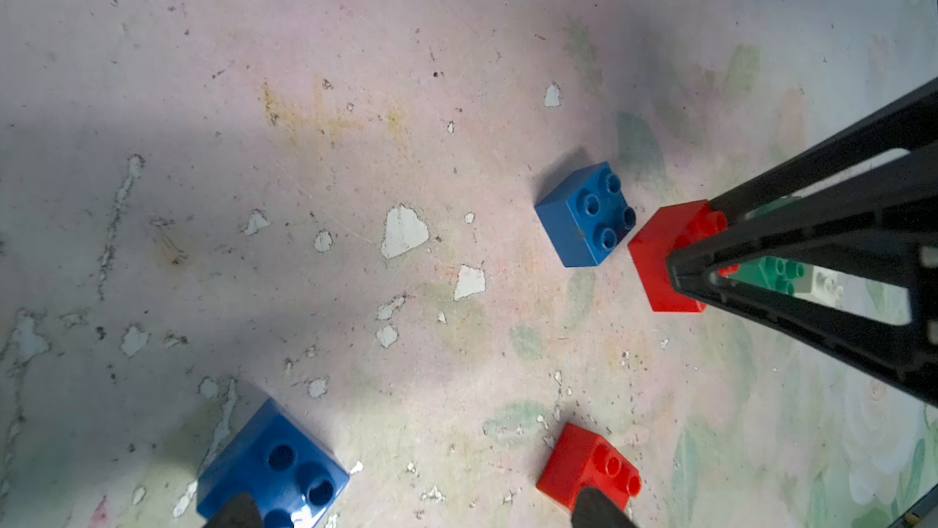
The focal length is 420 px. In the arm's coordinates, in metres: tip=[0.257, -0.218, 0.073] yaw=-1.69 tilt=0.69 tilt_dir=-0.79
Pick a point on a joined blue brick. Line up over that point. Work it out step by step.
Joined blue brick: pixel (271, 466)
Where the gripper would land: (337, 416)
Gap right in the image ~ -0.025 m
Gap up in the image ~ -0.003 m
Image right, in the arm's axes = (cos(yaw), sin(yaw)) = (cos(-1.69), sin(-1.69)) = (-0.119, -0.993)
Image up, in the arm's axes = (-sin(yaw), cos(yaw)) = (0.993, -0.119)
Move = gap right * image right + gap up * image up = -0.025 * (-0.119, -0.993) + (-0.003) * (0.993, -0.119) = (0.000, 0.025) m
Target = tip + move = (0.257, -0.218) + (0.000, 0.025) = (0.257, -0.193) m
Distance to move = sqrt(0.000**2 + 0.025**2) = 0.025 m
Lined up before moving (within 0.02 m)? 0.025 >= 0.02, so no
